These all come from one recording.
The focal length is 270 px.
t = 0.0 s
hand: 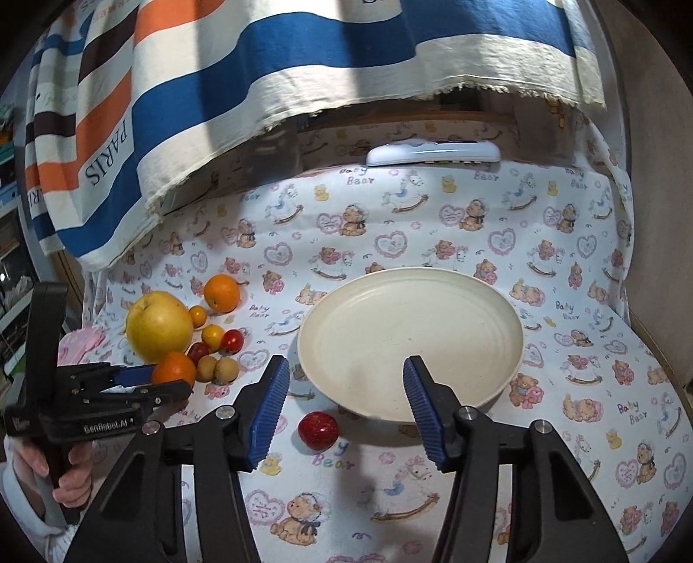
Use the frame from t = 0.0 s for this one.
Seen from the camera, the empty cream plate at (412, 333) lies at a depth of 23.8 cm.
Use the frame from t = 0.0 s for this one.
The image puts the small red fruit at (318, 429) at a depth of 15.5 cm.
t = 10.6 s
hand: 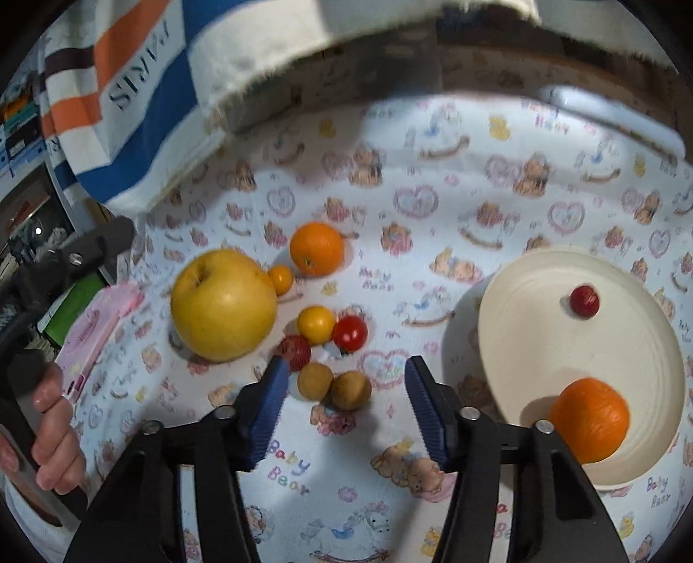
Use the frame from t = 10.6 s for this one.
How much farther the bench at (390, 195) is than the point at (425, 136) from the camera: 4.2 cm.
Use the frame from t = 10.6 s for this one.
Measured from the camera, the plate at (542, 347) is 14.2 cm away.
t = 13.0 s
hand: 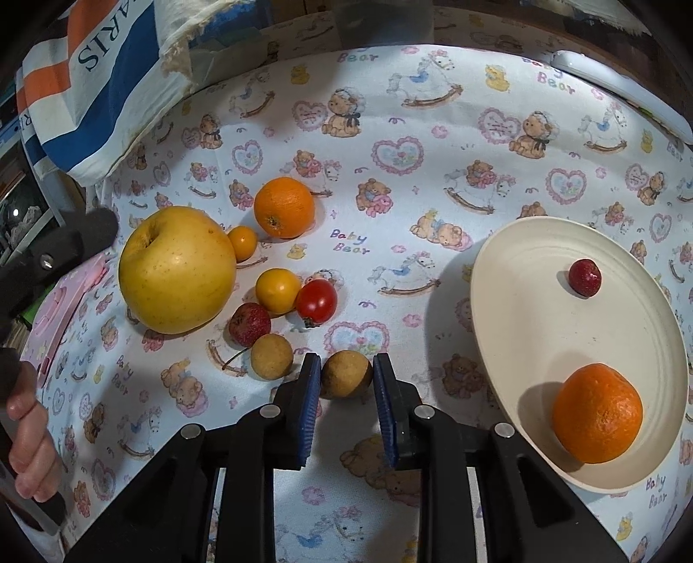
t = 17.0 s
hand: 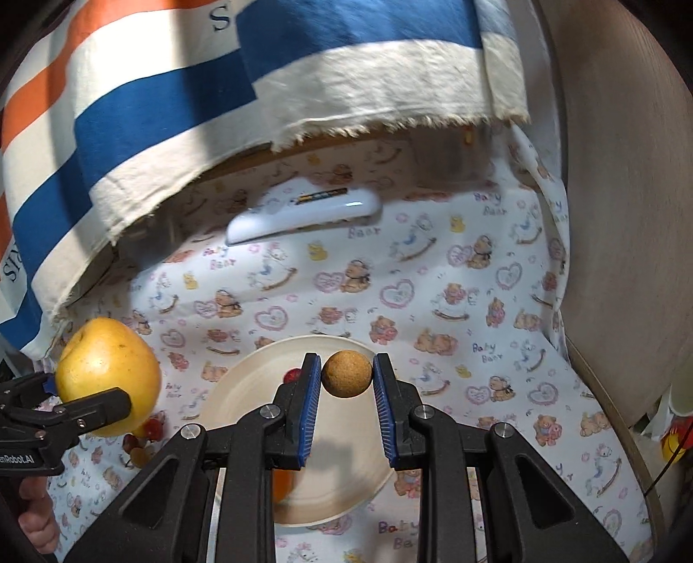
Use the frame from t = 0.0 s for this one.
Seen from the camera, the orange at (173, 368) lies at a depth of 19.3 cm.
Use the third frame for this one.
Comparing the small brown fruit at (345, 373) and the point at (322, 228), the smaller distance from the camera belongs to the small brown fruit at (345, 373).
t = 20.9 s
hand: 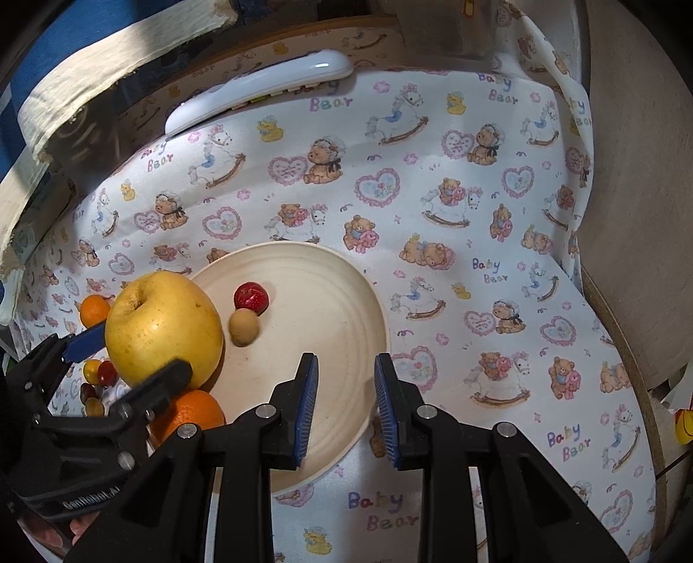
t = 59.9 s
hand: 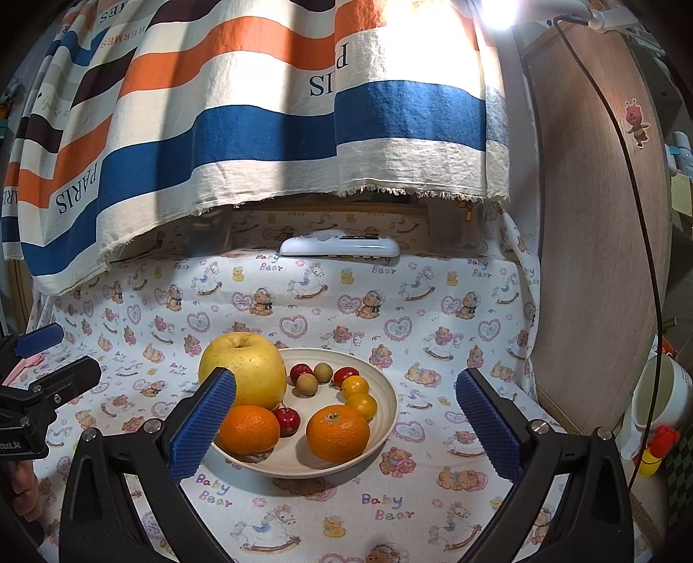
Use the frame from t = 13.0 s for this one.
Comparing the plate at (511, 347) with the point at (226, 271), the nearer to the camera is the plate at (511, 347).
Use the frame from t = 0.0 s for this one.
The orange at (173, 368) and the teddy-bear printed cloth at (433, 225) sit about 29.5 cm from each other.
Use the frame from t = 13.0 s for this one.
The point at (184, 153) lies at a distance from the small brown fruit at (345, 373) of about 26.6 cm.
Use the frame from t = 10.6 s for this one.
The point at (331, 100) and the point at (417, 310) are 25.9 cm apart.
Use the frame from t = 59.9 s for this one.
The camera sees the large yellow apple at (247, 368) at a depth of 20.1 cm.
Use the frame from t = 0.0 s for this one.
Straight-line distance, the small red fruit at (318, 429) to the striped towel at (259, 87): 27.0 cm.
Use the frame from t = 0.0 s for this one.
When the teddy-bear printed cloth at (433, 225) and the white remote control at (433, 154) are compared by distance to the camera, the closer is the white remote control.
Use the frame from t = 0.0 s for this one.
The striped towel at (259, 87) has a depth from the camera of 16.8 cm.
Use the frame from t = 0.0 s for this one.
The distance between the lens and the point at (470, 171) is 23.0 cm.
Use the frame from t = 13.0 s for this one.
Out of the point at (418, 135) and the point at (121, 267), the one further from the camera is the point at (418, 135).
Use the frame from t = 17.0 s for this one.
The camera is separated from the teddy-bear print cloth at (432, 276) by 26.0 cm.
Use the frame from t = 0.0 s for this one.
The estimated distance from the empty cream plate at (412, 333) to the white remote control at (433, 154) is 17.6 cm.
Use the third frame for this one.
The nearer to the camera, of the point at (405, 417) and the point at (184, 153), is the point at (405, 417).
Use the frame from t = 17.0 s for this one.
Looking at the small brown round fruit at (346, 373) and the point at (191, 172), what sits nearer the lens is the small brown round fruit at (346, 373).
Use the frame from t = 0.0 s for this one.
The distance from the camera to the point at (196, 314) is 30.8 cm.
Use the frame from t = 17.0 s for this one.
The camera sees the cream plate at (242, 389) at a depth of 25.4 cm.
